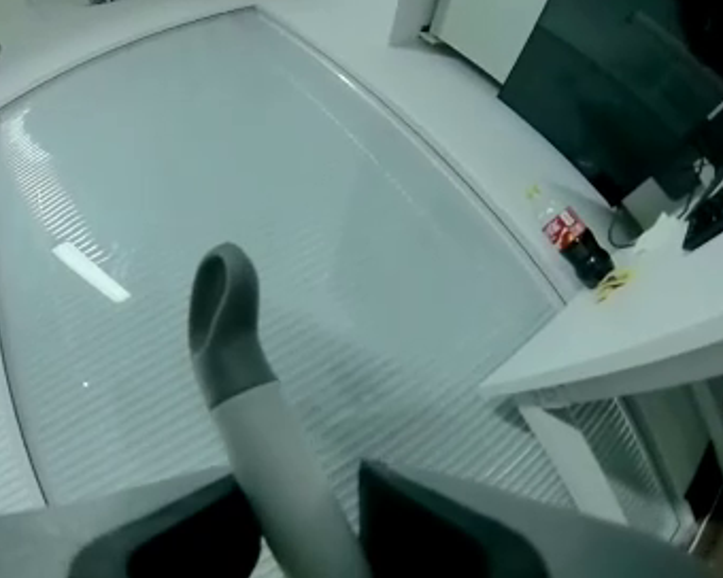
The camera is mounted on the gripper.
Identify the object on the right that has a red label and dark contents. It is a bottle of what looks like cola.
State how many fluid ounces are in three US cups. Three US cups contain 24 US fluid ounces.
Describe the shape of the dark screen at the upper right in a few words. Flat and rectangular.
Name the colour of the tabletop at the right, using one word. White
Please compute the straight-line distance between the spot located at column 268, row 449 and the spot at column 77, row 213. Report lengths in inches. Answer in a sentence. The 3D distance between the spot located at column 268, row 449 and the spot at column 77, row 213 comes to 34.0 in.
